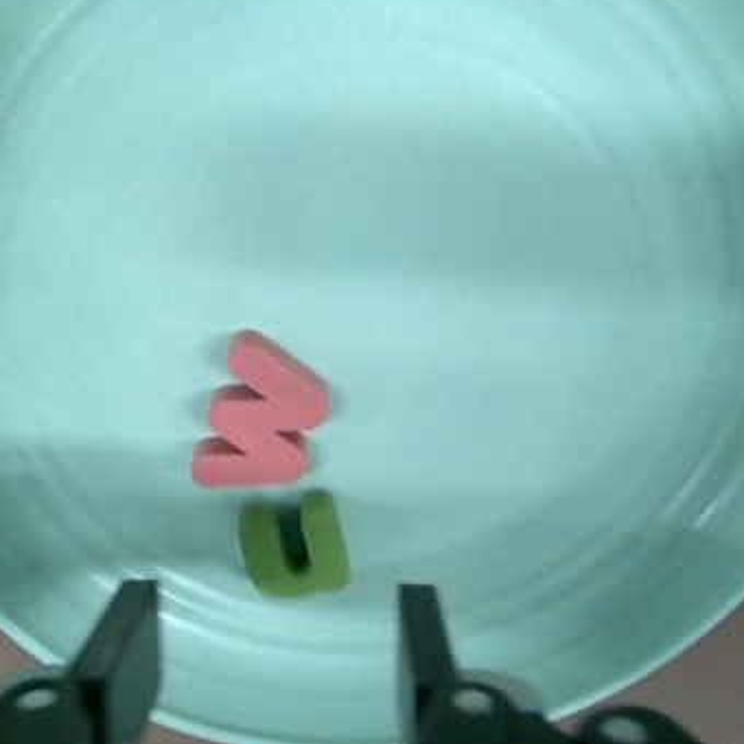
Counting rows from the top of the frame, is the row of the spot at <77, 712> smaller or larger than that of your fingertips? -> larger
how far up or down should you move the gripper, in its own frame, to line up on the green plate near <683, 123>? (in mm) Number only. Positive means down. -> -98
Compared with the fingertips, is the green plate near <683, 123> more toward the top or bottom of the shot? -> top
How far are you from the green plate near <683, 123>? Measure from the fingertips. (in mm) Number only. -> 127
